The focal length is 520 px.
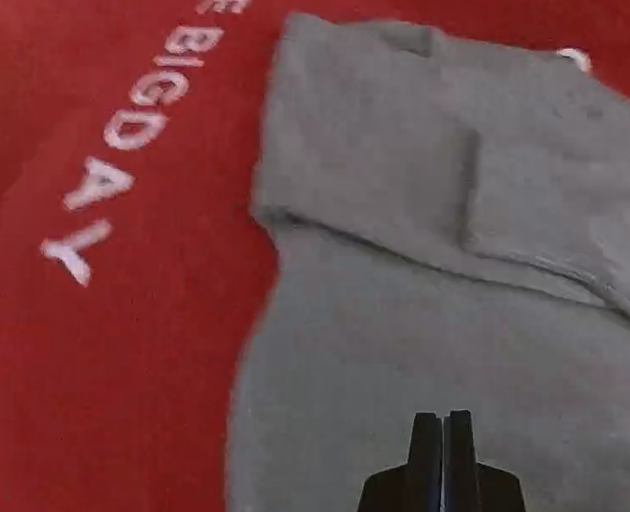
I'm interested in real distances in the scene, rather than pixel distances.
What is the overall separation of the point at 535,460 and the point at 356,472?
0.249 feet

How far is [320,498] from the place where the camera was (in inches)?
7.02

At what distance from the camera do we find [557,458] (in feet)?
0.63

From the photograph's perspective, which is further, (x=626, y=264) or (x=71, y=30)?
(x=71, y=30)

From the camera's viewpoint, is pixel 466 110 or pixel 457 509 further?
pixel 466 110

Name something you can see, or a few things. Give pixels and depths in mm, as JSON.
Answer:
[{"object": "red printed cover", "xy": [62, 392], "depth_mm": 204}, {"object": "grey garment", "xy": [526, 266], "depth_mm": 235}]

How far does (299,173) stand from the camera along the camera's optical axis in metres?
0.24

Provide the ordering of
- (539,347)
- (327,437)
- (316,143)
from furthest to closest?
(316,143) → (539,347) → (327,437)

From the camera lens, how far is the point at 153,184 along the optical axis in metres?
0.25

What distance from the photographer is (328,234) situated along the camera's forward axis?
0.744ft

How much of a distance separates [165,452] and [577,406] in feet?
0.59

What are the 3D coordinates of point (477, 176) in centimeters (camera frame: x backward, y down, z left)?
(-25.6, -4.1, -8.2)

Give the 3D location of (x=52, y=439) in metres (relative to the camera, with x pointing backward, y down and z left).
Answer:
(-0.195, 0.074, 0.117)

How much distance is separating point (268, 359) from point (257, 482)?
4.6 cm

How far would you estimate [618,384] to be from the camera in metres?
0.21

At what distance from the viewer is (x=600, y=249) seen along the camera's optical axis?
24.2 cm

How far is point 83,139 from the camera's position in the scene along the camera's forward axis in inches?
10.61

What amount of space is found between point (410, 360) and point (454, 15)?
0.26 m
